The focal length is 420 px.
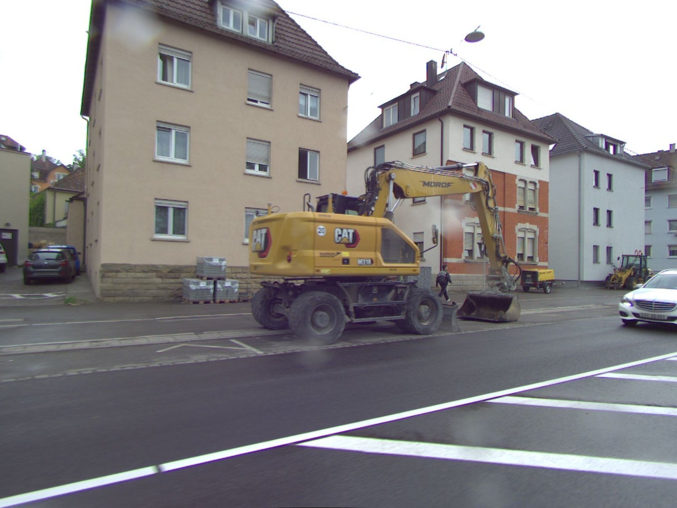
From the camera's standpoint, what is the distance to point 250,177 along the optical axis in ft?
55.9

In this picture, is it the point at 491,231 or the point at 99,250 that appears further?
the point at 99,250

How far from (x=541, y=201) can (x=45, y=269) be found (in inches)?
1137

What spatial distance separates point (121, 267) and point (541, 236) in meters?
25.9

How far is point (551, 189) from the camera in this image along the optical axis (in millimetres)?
34296

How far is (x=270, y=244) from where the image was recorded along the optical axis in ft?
27.0

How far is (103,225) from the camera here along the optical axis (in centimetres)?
1395

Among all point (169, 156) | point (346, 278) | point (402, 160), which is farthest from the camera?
point (169, 156)

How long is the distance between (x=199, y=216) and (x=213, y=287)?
2.92 metres

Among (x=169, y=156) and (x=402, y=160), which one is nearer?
(x=402, y=160)

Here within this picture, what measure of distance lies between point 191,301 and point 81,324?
4.91 meters

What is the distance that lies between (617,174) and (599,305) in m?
23.8

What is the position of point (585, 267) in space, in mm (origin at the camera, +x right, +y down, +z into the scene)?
(18796, 974, 32708)

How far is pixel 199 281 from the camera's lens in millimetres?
14282

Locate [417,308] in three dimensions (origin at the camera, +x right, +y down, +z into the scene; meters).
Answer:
(1.78, 1.19, 9.50)

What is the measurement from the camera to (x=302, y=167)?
21.6 metres

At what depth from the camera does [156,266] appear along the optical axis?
14.8m

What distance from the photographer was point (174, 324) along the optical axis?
952 cm

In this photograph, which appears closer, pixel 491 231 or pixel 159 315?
pixel 159 315

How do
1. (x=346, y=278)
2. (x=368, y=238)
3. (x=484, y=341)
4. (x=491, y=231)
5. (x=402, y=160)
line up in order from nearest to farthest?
1. (x=484, y=341)
2. (x=368, y=238)
3. (x=346, y=278)
4. (x=402, y=160)
5. (x=491, y=231)

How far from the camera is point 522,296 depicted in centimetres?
1979

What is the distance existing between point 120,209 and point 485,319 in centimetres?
1236

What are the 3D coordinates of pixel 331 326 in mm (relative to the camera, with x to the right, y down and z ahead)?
(-132, 1356, 8071)
